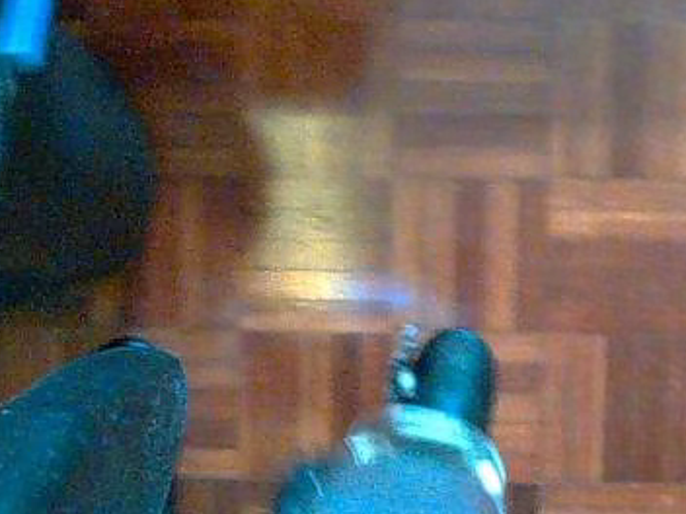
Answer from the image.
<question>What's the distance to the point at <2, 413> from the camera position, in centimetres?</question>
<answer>approximately 7.8 cm</answer>
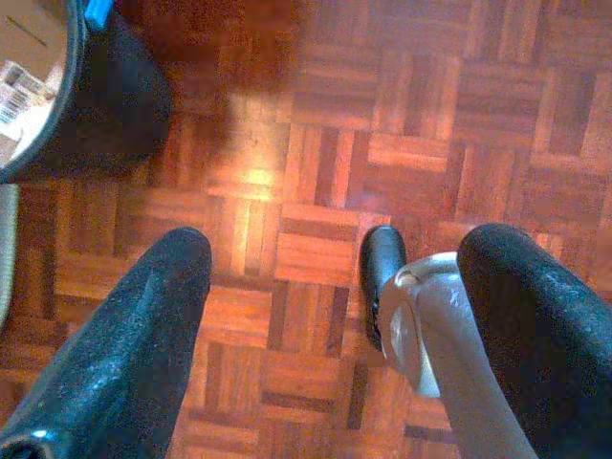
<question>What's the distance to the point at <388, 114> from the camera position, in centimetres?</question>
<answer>approximately 61.2 cm</answer>
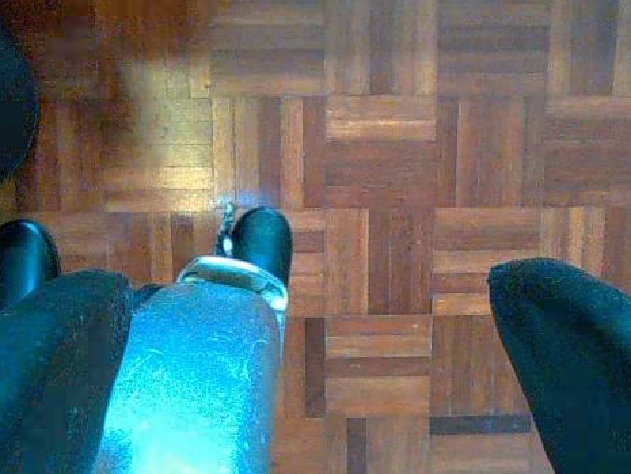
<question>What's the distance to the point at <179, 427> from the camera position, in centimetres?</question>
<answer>approximately 11.9 cm</answer>
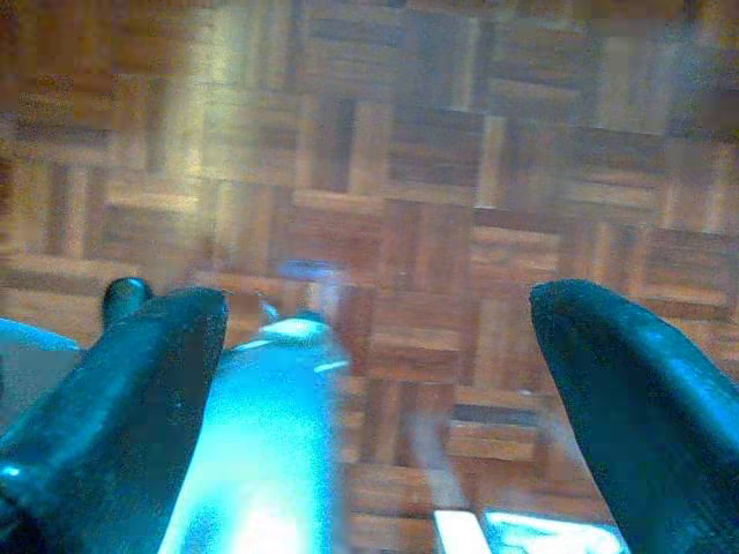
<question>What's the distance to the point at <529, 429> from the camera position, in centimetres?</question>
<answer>approximately 67.7 cm</answer>
